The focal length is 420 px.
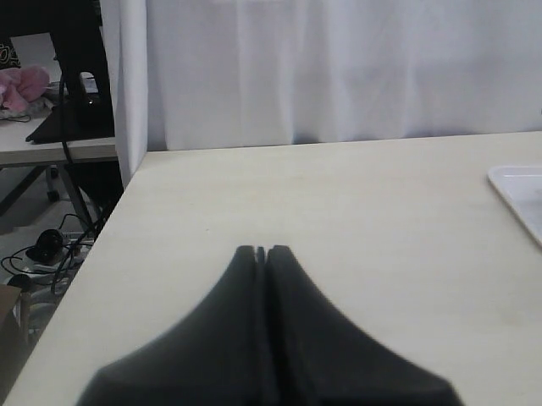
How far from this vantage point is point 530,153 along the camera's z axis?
0.622 meters

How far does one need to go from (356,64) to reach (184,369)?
24.69 inches

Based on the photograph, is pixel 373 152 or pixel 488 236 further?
pixel 373 152

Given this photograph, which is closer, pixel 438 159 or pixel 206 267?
pixel 206 267

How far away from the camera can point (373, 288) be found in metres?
0.392

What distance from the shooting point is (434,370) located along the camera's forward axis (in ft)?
1.033

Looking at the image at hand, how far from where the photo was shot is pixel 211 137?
668mm

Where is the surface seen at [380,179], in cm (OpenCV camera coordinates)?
(15.3, -0.6, 57.1)

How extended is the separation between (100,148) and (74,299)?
15.81 inches

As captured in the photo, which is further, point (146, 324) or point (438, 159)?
point (438, 159)

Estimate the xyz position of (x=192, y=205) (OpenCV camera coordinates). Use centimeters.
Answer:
(-9.8, 2.8, 53.3)

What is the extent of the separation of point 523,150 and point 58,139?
77.5 centimetres

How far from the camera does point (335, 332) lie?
2.85 inches

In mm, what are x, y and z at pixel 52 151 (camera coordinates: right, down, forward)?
(-384, -58, 745)

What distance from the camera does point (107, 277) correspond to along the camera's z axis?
1.386ft

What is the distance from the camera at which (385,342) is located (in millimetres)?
338

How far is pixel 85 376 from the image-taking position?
1.059 feet

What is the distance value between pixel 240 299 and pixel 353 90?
0.608 m

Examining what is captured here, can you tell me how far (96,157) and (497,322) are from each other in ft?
2.160

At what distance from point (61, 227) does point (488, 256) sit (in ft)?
5.060

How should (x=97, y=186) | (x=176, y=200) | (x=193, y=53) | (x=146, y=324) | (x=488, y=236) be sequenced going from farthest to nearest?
1. (x=97, y=186)
2. (x=193, y=53)
3. (x=176, y=200)
4. (x=488, y=236)
5. (x=146, y=324)

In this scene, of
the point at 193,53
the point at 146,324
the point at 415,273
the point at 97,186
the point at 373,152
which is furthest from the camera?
the point at 97,186

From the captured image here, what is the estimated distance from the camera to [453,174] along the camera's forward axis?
1.894 ft
